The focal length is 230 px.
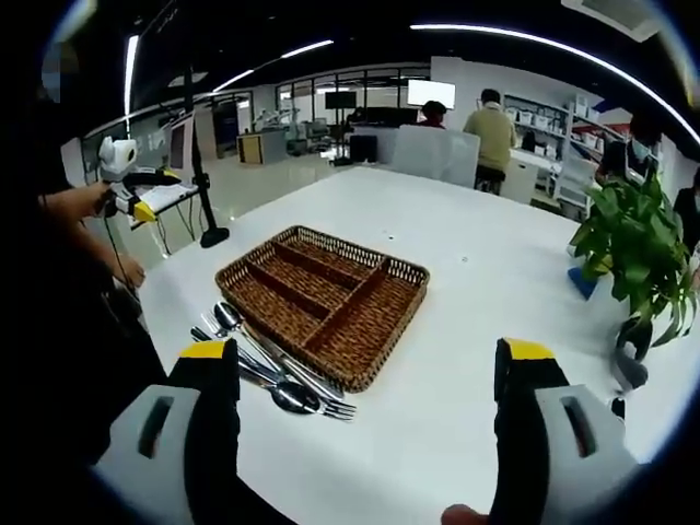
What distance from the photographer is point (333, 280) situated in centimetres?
45.7

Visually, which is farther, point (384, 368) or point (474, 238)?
point (474, 238)

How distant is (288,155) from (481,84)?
4575mm

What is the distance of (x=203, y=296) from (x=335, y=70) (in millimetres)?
6021

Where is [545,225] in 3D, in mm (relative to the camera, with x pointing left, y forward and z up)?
(-753, 730, 77)

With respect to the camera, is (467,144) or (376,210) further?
(467,144)

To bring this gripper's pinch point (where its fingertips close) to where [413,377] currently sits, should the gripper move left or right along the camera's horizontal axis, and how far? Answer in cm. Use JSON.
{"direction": "right", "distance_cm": 6.5}

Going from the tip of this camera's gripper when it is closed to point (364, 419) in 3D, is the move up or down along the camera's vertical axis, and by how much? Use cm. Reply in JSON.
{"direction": "down", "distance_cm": 17.2}

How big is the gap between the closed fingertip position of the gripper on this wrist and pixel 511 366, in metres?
0.076

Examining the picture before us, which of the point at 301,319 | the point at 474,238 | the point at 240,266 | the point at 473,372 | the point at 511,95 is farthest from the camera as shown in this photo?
the point at 511,95

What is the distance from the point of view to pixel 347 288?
1.448ft

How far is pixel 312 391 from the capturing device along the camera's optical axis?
0.889ft

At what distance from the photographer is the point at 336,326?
0.355 meters

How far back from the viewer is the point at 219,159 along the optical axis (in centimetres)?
508.8

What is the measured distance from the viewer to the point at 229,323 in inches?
13.82

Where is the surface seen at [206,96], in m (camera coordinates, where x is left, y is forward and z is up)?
(4.058, 4.105, 3.868)

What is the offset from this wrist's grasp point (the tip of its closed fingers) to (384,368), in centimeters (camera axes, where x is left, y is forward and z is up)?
(-2.3, 18.0, -12.7)

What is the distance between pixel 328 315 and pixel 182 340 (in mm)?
299

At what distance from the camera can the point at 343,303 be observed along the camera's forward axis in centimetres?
36.1

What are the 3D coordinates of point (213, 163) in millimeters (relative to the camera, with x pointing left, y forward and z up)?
(4011, 5102, 2207)

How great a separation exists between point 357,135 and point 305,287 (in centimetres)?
415.2

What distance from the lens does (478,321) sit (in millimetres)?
376

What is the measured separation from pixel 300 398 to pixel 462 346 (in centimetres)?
26.5

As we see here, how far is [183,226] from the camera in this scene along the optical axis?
7.647 ft

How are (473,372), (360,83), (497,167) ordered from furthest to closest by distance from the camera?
1. (360,83)
2. (497,167)
3. (473,372)

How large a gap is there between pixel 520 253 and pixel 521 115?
4.593 m

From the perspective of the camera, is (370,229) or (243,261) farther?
(370,229)
